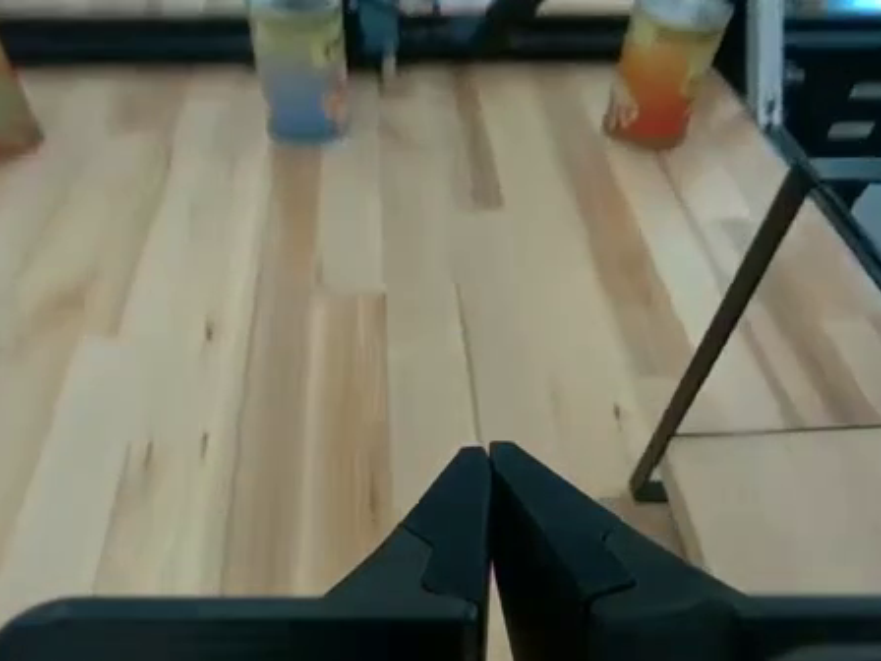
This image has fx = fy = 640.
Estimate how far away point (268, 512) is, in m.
0.296
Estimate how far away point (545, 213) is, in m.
0.446
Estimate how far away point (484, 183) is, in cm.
46.6
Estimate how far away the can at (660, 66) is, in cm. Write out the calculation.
Real size ≈ 5.9 cm
Edges: (623, 54), (701, 80)
Size in pixels = sqrt((701 - 623)^2 + (80 - 54)^2) = 82 px
Distance from the camera = focal length * real size / size in pixels = 640 * 5.9 / 82 = 46.0 cm
